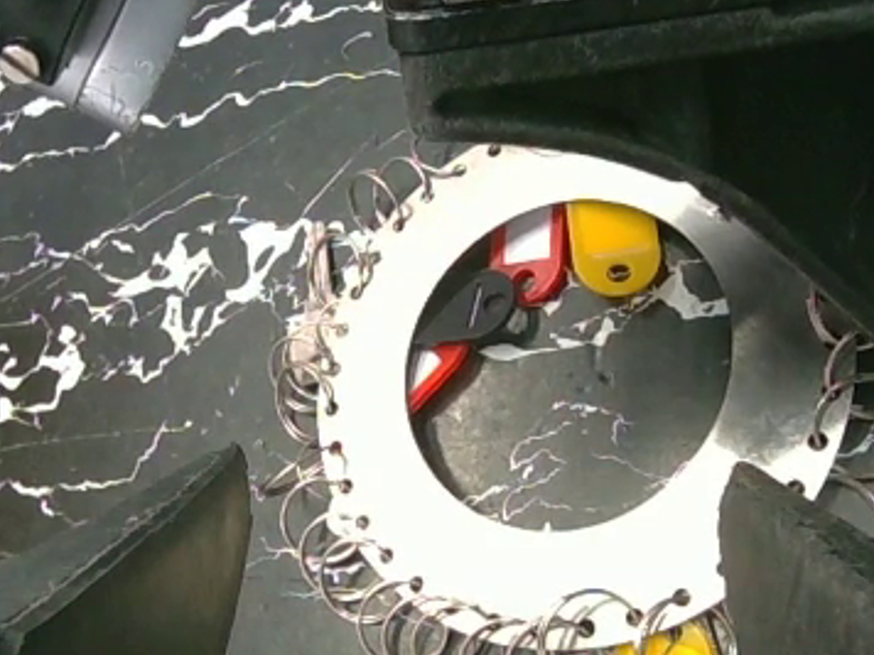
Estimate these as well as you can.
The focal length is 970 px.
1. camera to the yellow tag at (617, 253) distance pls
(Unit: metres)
That's 0.243 metres.
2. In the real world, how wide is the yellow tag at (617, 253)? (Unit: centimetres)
Probably around 2.3 centimetres.
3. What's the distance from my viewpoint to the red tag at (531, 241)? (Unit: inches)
The camera is 10.3 inches from the red tag at (531, 241).
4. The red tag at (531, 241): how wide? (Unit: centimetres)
Roughly 2.1 centimetres.
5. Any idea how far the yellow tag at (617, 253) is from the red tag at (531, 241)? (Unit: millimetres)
roughly 28 millimetres
